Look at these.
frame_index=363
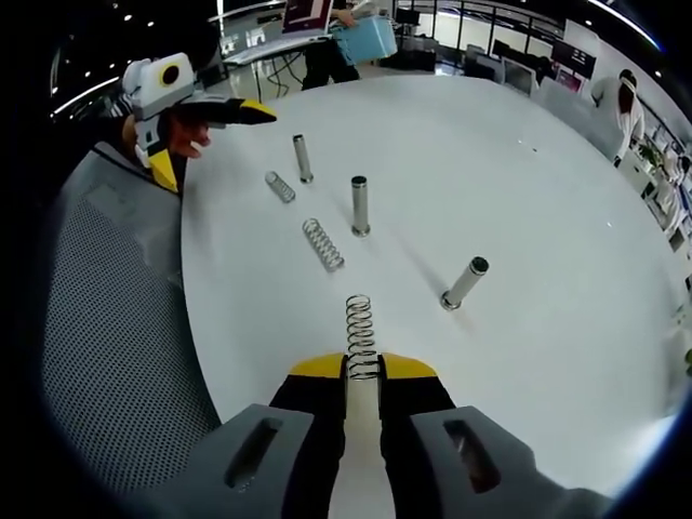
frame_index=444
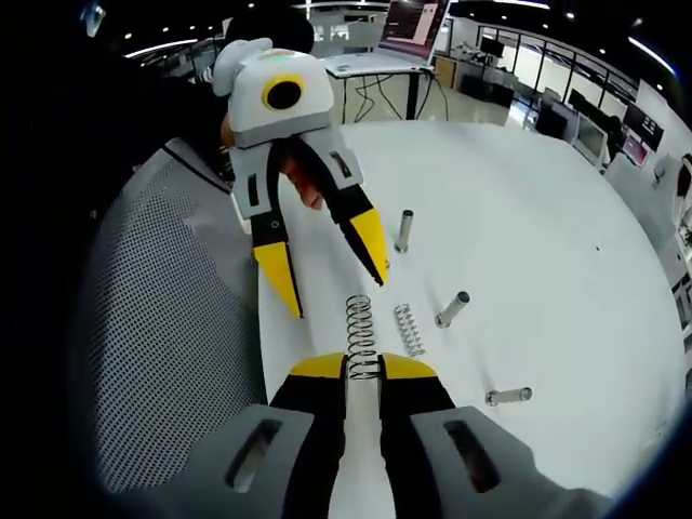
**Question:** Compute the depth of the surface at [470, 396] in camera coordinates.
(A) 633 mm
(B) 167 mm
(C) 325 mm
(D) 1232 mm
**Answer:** B

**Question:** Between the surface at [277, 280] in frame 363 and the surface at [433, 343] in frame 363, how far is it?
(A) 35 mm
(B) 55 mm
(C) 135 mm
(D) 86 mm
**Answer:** C

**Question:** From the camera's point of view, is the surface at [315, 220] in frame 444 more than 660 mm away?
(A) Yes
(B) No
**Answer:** B

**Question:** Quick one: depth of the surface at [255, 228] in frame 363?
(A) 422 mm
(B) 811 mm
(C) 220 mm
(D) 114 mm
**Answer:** C

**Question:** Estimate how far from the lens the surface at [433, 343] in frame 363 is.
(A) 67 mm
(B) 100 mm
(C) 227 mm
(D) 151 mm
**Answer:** D

